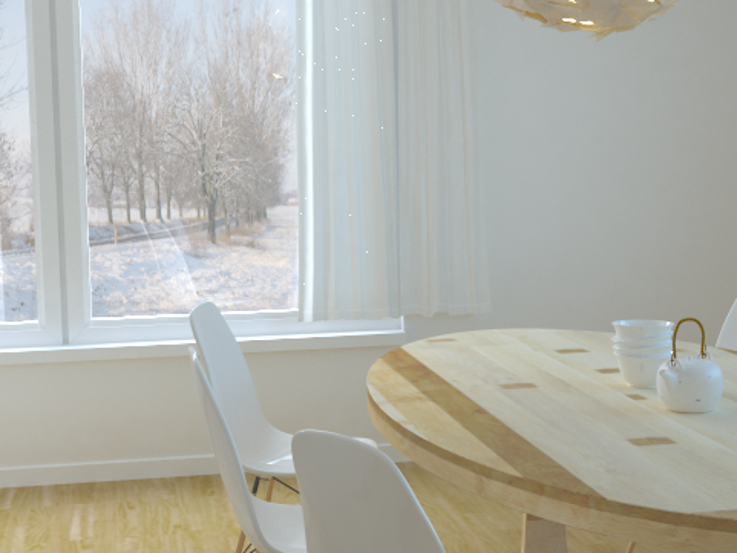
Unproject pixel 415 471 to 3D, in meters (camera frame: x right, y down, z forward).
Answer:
(0.19, 0.78, 5.48)

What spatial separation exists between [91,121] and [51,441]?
1278mm

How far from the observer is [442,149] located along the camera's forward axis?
17.9 feet

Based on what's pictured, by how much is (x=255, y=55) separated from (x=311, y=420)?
58.9 inches

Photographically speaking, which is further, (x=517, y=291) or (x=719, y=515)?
(x=517, y=291)

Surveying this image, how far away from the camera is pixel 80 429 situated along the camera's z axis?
211 inches

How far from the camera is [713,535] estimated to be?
2.30m

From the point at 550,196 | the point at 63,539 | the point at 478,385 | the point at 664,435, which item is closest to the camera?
the point at 664,435

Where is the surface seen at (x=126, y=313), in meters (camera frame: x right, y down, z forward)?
(-0.98, 0.15, 5.45)

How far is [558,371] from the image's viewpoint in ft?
11.9

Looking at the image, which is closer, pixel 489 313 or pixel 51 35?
pixel 51 35

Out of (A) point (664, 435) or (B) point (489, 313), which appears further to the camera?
(B) point (489, 313)

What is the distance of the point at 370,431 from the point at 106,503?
1.13 metres

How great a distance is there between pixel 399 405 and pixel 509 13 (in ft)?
8.91

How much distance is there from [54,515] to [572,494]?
2.94m

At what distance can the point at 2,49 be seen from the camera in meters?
5.24

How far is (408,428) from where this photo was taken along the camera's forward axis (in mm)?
2990

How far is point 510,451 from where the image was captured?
2.77 metres

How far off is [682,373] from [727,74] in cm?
298

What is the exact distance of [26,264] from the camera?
5.35 m

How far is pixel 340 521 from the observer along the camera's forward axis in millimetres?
2220

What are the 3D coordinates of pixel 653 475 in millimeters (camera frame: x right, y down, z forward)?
(531, 371, 2560)

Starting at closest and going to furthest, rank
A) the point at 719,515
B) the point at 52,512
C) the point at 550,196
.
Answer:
1. the point at 719,515
2. the point at 52,512
3. the point at 550,196
